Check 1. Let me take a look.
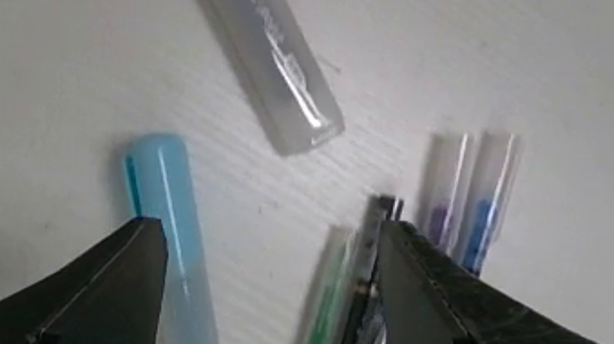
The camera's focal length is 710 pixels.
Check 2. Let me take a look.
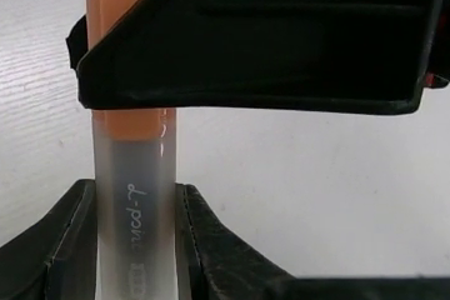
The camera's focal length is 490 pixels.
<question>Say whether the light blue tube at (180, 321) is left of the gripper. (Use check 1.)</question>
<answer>Yes</answer>
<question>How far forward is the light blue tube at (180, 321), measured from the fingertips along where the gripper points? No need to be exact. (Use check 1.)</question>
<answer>21 mm in the pointing direction.</answer>
